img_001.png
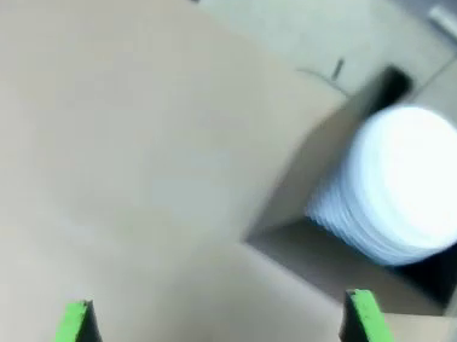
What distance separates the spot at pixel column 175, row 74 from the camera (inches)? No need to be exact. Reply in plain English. Measured from the camera, the spot at pixel column 175, row 74 is 14 in away.
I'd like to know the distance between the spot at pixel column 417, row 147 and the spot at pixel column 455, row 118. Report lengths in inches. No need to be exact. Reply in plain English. The real-world distance between the spot at pixel column 417, row 147 and the spot at pixel column 455, row 118 is approximately 55 in.
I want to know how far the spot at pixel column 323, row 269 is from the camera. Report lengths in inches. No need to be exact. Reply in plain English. From where the picture was taken, the spot at pixel column 323, row 269 is about 11 in away.
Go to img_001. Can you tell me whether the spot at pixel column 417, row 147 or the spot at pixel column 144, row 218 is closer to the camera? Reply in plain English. Of the two, the spot at pixel column 417, row 147 and the spot at pixel column 144, row 218, the one nearest the camera is the spot at pixel column 417, row 147.
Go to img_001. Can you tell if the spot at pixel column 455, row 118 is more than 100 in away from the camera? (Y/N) N
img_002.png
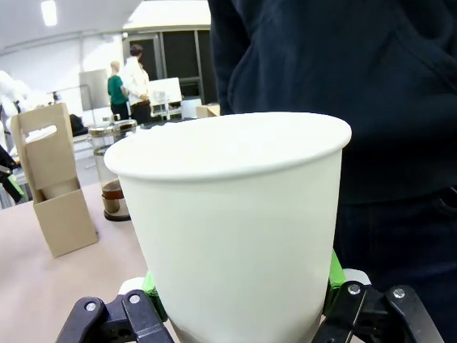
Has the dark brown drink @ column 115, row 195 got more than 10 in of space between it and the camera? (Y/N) Y
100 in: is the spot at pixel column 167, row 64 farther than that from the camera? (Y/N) Y
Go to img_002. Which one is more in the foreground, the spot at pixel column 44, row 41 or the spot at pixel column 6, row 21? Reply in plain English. In the comparison between the spot at pixel column 44, row 41 and the spot at pixel column 6, row 21, the closer to the camera is the spot at pixel column 6, row 21.
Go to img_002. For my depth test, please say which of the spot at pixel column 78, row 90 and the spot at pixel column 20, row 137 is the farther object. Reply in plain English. Seen from the camera, of the spot at pixel column 78, row 90 and the spot at pixel column 20, row 137 the further one is the spot at pixel column 78, row 90.
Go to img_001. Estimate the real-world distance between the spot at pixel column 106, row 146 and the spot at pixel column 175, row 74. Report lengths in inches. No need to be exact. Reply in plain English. Straight-line distance, the spot at pixel column 106, row 146 to the spot at pixel column 175, row 74: 3 in.
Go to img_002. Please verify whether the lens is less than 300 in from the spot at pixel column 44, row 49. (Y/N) Y
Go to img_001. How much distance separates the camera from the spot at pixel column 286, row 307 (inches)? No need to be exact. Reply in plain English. The spot at pixel column 286, row 307 is at a depth of 13 in.
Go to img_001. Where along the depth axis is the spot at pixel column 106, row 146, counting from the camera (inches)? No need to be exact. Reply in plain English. The camera's distance to the spot at pixel column 106, row 146 comes out to 13 in.
